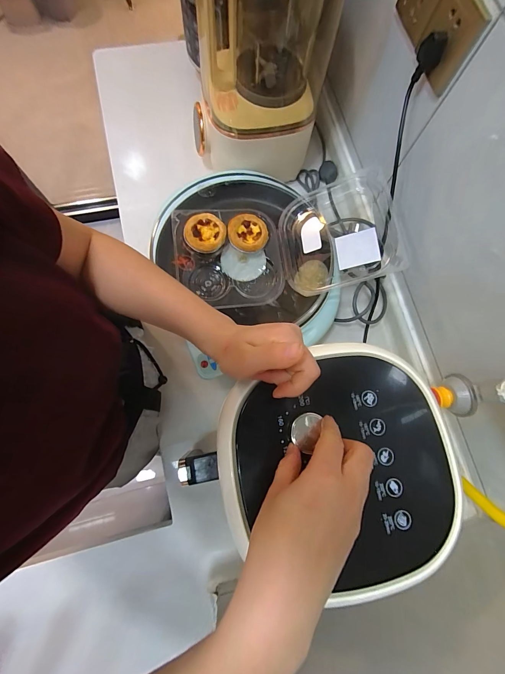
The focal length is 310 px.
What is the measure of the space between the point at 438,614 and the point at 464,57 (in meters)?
0.64

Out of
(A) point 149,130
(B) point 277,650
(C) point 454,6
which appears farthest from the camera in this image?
(A) point 149,130

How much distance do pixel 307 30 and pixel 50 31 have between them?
7.022ft

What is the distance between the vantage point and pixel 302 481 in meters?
0.21

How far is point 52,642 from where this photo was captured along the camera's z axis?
46.0 centimetres

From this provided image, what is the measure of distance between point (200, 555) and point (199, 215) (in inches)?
23.24

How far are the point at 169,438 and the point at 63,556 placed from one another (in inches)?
9.81

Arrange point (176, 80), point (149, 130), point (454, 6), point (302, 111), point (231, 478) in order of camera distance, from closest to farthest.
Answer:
point (231, 478) < point (454, 6) < point (302, 111) < point (176, 80) < point (149, 130)

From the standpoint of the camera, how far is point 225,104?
0.55 meters

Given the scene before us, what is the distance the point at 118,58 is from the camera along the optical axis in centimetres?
86.8

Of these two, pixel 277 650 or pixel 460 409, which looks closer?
pixel 277 650

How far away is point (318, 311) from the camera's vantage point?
543 mm

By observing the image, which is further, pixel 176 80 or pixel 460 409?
pixel 176 80

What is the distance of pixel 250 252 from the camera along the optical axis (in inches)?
21.36

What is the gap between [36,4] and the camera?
1765 mm

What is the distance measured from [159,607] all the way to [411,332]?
652 mm

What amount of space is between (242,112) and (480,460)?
720 mm

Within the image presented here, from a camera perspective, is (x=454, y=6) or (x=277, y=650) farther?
(x=454, y=6)

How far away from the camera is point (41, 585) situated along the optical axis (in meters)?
0.49

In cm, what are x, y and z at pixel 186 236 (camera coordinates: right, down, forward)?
(-11.4, -17.4, 53.0)

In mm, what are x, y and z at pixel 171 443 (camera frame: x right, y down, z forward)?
(-148, 196, 563)

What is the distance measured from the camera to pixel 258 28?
622 mm

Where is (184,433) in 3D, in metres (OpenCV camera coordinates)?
(-0.127, 0.180, 0.569)
